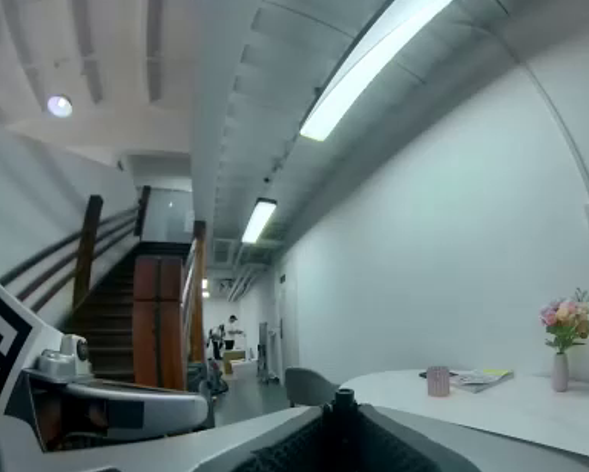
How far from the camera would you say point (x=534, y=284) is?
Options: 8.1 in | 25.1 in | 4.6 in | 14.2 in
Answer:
25.1 in
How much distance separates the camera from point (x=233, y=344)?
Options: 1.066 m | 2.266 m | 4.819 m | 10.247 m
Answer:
4.819 m
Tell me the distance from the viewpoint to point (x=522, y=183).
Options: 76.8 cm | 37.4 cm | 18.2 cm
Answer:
76.8 cm
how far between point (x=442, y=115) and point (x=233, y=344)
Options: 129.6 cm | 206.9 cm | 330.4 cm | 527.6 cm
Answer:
527.6 cm
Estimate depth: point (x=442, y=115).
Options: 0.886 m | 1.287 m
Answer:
1.287 m
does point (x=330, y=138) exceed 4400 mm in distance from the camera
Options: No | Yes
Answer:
No
